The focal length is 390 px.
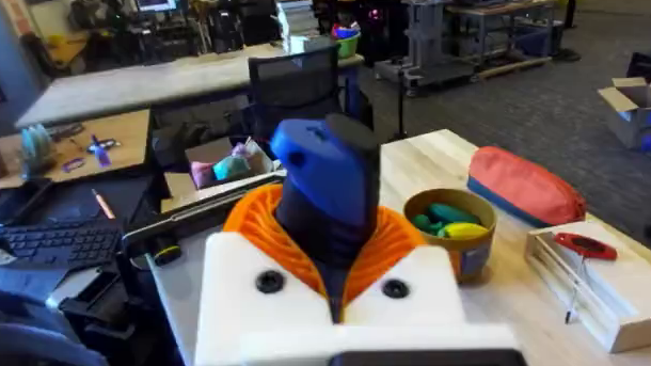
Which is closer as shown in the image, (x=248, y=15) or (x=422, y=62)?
(x=248, y=15)

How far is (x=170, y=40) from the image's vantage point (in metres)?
3.905

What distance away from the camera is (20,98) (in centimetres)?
267.6

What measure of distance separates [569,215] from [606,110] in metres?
3.432

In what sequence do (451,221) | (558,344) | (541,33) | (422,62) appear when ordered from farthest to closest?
1. (541,33)
2. (422,62)
3. (451,221)
4. (558,344)

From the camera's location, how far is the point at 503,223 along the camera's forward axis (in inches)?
28.47

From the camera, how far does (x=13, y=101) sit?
2639 millimetres

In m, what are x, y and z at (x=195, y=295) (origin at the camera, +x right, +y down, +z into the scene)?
(-0.094, 0.082, 0.286)

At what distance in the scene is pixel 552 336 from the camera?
0.511m

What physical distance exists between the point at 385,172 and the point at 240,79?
149.1 centimetres

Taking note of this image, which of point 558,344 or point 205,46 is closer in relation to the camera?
point 558,344

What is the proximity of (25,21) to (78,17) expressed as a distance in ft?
5.161

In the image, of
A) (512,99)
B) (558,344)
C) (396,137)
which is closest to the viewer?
(558,344)

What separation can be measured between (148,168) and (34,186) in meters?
0.466

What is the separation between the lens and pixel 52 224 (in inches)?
32.50

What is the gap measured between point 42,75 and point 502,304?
11.016ft

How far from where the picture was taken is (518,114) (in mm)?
3443

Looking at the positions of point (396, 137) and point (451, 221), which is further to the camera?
point (396, 137)

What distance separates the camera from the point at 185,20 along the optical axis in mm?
3973

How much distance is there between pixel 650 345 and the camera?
0.485 metres

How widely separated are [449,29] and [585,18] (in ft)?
11.330

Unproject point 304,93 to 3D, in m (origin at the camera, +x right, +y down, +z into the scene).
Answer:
(-0.097, -0.421, 1.827)

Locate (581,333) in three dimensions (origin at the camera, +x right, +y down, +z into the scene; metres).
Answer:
(0.336, 0.198, 0.510)
